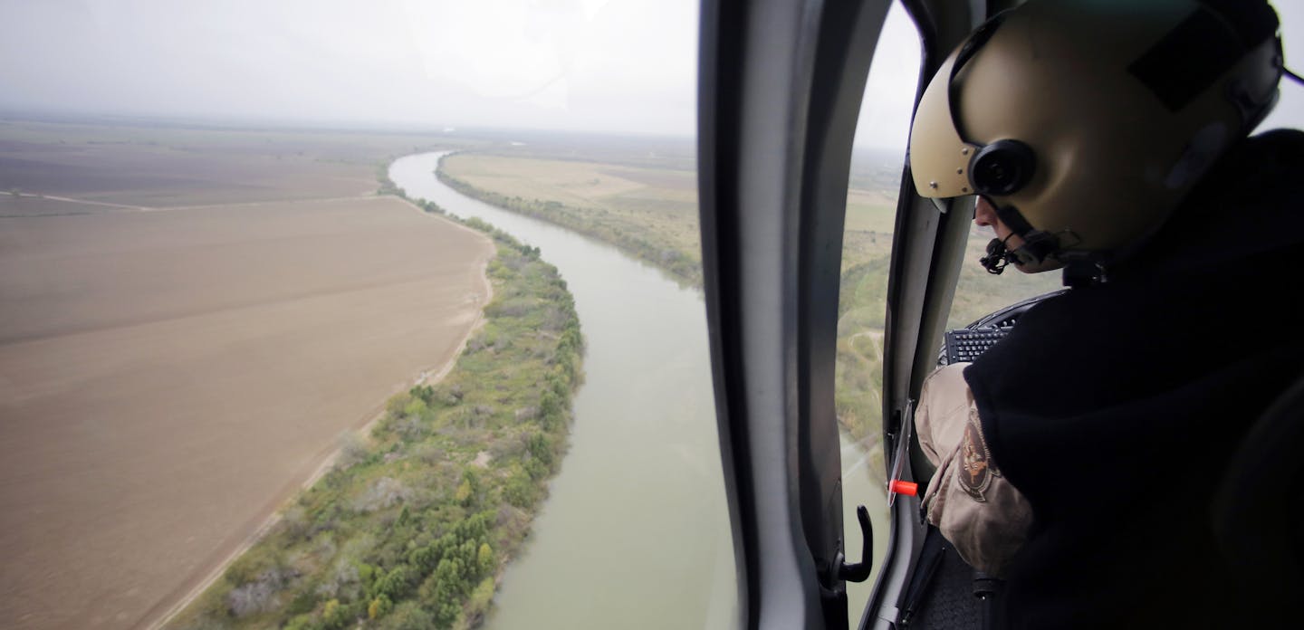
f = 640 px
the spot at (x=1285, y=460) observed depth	59.5cm.
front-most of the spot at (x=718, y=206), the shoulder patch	The shoulder patch.
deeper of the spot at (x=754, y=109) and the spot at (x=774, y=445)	The spot at (x=774, y=445).
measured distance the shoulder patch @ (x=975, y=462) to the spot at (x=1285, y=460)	29.5cm.
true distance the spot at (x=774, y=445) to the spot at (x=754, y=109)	59.6cm.
